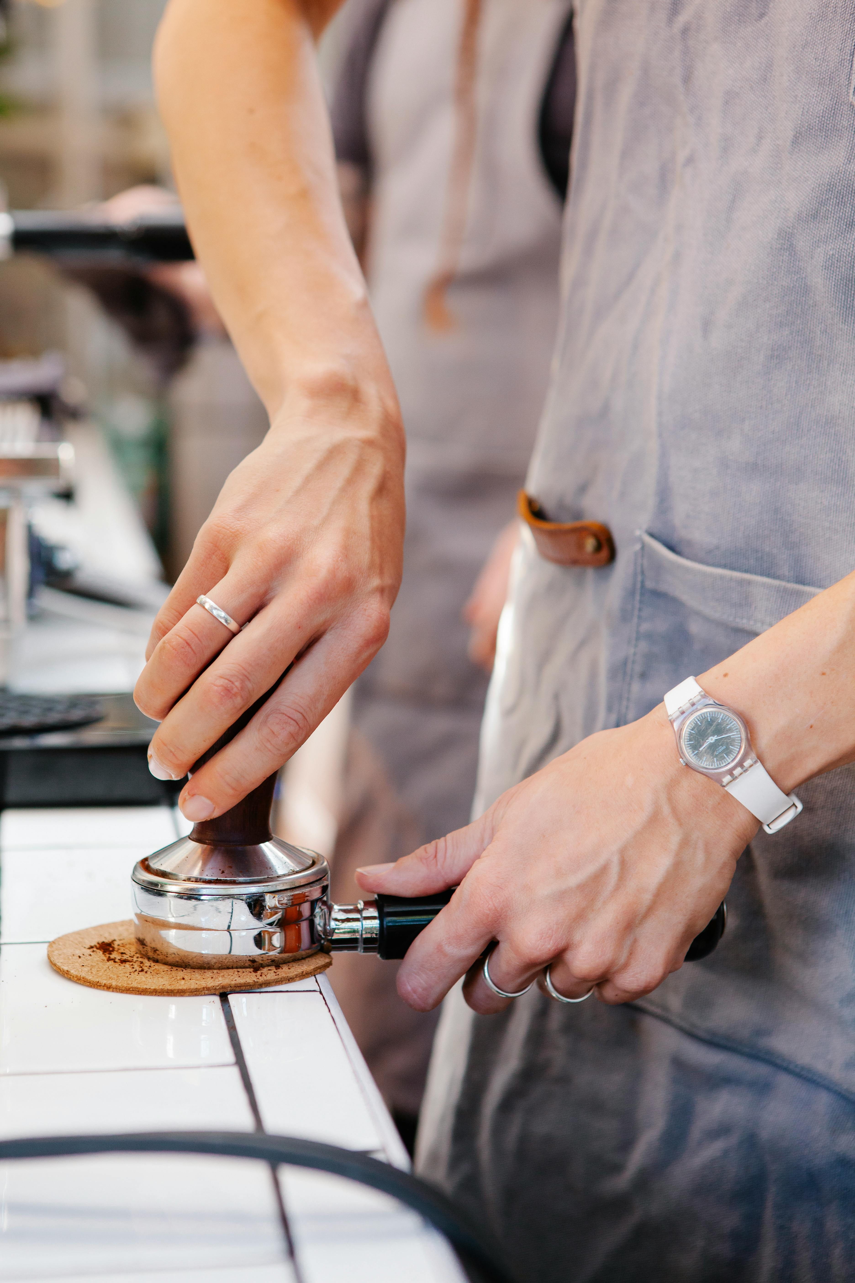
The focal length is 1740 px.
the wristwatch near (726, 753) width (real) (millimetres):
22
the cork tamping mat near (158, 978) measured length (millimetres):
97
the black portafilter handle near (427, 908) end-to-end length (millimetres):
125
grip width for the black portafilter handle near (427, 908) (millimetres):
31
